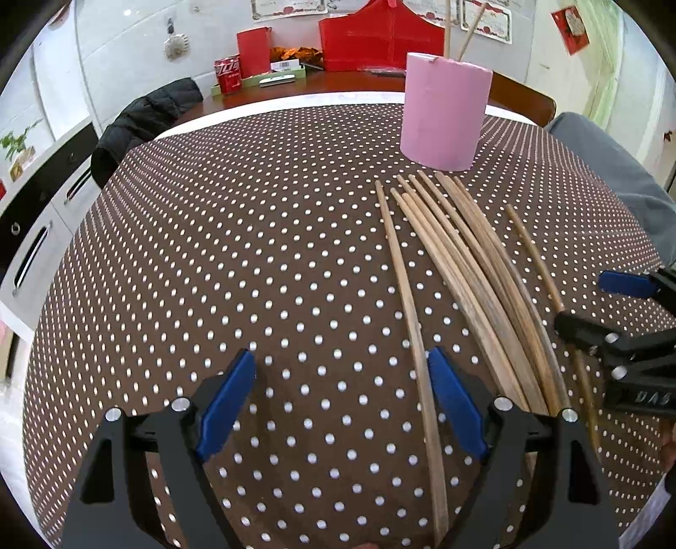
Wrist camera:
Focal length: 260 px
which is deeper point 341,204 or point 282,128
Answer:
point 282,128
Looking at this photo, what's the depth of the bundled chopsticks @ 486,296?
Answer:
roughly 136 mm
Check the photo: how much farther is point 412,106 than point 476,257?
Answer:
roughly 36 mm
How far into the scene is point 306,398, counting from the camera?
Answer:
roughly 111 mm
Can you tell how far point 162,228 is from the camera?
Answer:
roughly 183 mm
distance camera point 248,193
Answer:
roughly 201 mm
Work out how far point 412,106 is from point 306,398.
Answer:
roughly 242 mm
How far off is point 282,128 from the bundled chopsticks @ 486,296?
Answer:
roughly 306 mm
